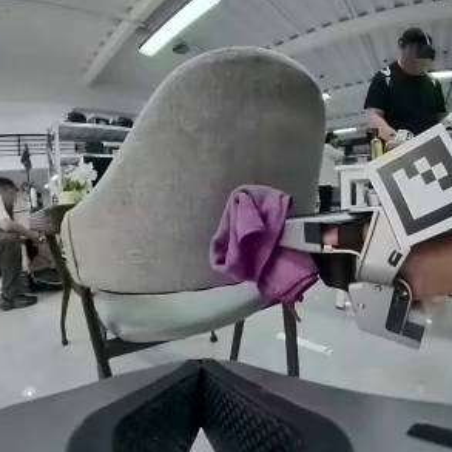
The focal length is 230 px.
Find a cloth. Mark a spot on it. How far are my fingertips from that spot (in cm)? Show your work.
Where the fingertips would meet: at (214, 352), depth: about 11.0 cm
Cloth: at (255, 246), depth: about 22.5 cm
Ahead = object depth - fingertip depth = 22.5 - 11.0 = 11.5 cm
Right of the fingertips: about 4.8 cm
Down from the fingertips: about -5.2 cm
Distance = sqrt(ahead^2 + right^2 + down^2) = sqrt(11.5^2 + 4.8^2 + (-5.2)^2) = 13.5 cm
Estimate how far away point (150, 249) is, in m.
0.263
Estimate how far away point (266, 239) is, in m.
0.221
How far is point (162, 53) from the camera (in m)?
2.835
